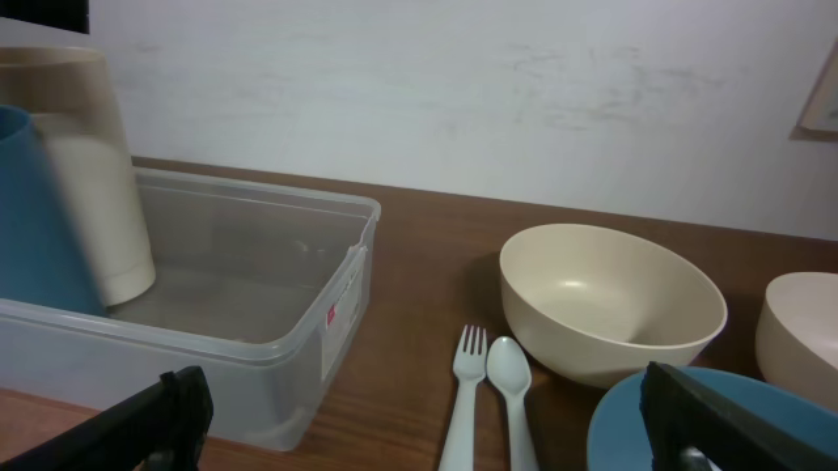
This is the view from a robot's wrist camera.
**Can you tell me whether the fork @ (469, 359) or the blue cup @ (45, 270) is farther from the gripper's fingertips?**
blue cup

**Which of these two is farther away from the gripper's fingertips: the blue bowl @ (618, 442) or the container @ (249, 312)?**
container

